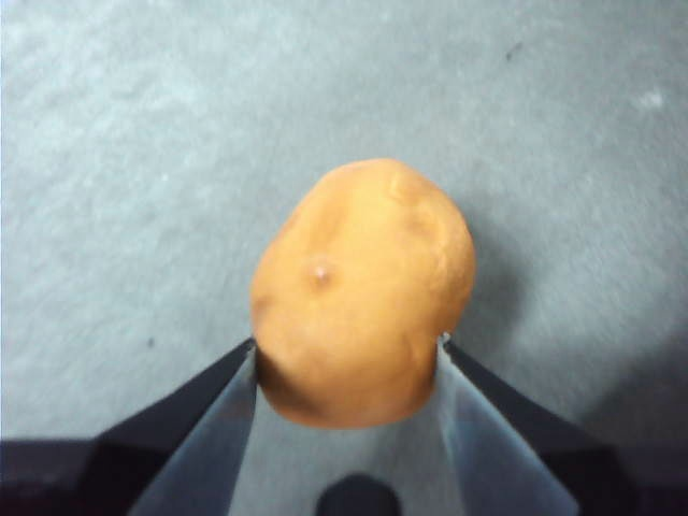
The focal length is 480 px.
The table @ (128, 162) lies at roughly 10.2 inches from the camera.
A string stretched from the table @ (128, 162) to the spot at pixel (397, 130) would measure 5.7 inches.
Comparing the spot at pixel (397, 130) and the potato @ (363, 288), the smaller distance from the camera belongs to the potato @ (363, 288).
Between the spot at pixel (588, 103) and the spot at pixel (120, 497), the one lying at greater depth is the spot at pixel (588, 103).
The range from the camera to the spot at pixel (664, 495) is 2.1 inches.
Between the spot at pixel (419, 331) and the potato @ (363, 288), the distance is 0.7 inches.
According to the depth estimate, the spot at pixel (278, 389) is 4.6 inches from the camera.
